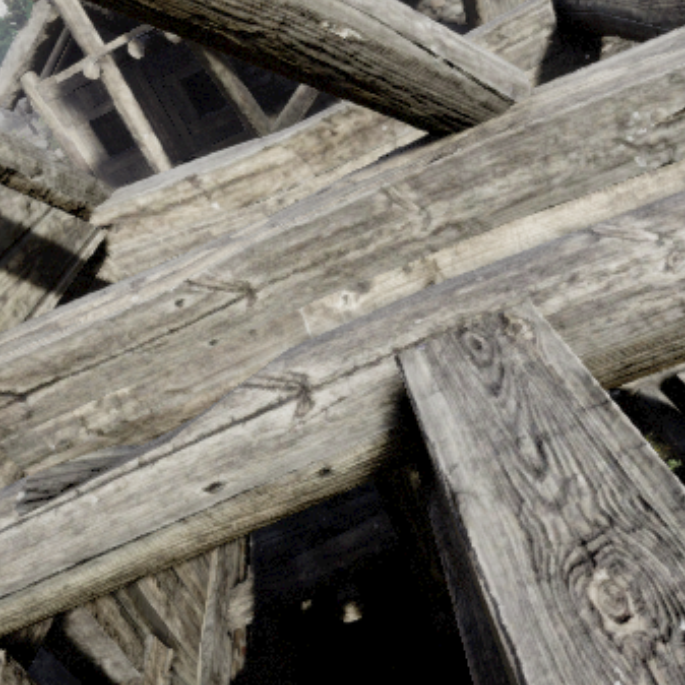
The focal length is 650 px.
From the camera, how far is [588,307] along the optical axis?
1.62 meters

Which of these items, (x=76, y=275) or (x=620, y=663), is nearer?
(x=620, y=663)

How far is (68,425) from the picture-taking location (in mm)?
3500

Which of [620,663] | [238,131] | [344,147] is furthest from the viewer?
[238,131]

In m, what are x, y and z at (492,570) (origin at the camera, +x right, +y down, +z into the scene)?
(0.27, 0.40, 1.10)

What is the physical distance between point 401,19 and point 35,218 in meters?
3.13

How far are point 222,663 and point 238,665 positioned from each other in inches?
19.7

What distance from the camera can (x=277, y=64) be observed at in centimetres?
263

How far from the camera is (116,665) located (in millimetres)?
4108

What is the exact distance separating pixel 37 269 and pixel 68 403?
1.41m

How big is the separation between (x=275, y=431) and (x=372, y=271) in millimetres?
1581

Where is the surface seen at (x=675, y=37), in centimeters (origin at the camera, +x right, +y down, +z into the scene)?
(161, -145, 306)

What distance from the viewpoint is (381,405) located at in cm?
172

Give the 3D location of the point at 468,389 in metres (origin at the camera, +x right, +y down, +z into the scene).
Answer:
(0.30, 0.11, 1.50)

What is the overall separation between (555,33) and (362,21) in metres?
3.12

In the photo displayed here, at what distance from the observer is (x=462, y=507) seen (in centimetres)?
123

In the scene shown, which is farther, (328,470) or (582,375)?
(328,470)

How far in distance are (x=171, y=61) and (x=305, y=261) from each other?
1409 cm

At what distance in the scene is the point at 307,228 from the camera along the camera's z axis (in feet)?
10.1

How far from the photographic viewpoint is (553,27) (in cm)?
502

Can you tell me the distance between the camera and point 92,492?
184 centimetres

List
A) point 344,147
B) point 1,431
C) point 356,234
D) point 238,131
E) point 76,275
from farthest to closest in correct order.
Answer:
1. point 238,131
2. point 344,147
3. point 76,275
4. point 1,431
5. point 356,234

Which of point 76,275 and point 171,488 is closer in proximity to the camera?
point 171,488
